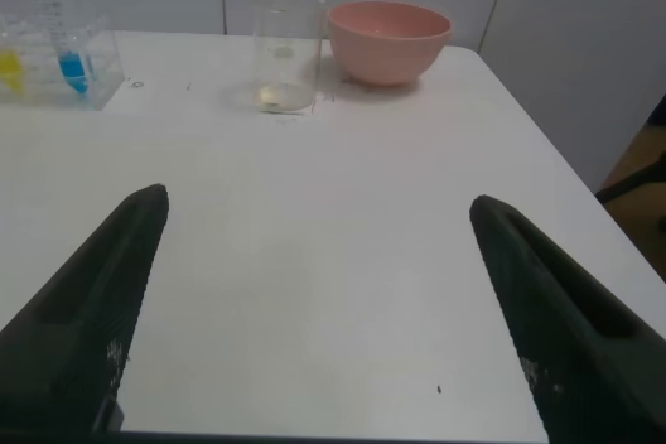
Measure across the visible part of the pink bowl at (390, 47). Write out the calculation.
Real size ≈ 12.5 cm
Edges: (332, 43), (444, 43)
Size in the image = 444 - 332 = 112 px
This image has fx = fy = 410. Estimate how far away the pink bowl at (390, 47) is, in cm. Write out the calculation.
Distance from the camera = focal length * real size / size in the image = 410 * 12.5 / 112 = 45.8 cm
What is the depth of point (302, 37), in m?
0.419
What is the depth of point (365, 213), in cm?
33.7
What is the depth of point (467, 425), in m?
0.214
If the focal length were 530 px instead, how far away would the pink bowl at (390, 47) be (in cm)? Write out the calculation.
Distance from the camera = focal length * real size / size in the image = 530 * 12.5 / 112 = 59.2 cm
